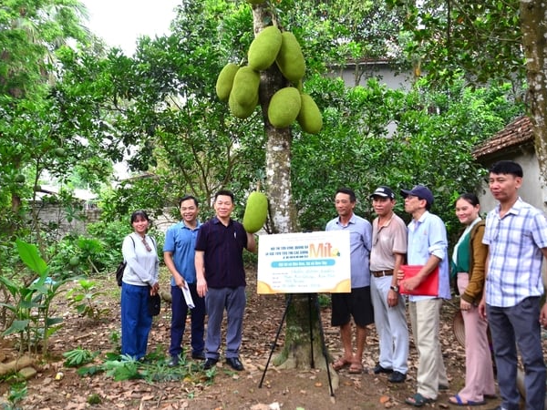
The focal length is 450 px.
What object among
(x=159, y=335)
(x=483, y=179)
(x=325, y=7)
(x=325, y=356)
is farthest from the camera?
(x=325, y=7)

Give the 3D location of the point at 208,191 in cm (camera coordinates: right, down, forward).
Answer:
(-98, -20, 674)

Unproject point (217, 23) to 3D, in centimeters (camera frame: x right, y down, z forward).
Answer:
(-83, -269, 663)

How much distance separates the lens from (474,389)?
11.9 ft

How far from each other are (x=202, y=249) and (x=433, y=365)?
228cm

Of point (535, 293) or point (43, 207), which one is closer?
point (535, 293)

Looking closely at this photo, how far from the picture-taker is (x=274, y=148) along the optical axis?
13.4ft

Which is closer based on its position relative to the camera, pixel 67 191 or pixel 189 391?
pixel 189 391

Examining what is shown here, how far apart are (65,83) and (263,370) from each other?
406cm

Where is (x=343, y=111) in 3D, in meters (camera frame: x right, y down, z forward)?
(1.07, -1.43, 6.80)

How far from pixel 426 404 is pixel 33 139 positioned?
4.79 meters

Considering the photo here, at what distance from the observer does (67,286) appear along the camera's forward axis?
9803 mm

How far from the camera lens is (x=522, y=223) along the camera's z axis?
10.1ft

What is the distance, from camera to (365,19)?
14736mm

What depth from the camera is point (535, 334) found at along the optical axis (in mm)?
2971

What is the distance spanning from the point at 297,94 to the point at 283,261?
1.45 meters

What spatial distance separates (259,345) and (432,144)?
3949 mm

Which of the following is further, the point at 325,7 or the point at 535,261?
the point at 325,7

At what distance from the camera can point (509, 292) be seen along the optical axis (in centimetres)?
308

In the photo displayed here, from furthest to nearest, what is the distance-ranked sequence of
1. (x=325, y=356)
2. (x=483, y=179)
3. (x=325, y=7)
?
(x=325, y=7) > (x=483, y=179) > (x=325, y=356)

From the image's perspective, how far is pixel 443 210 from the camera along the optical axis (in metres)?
7.23

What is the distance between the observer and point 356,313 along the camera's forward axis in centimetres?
426

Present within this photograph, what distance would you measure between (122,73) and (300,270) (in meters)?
3.36
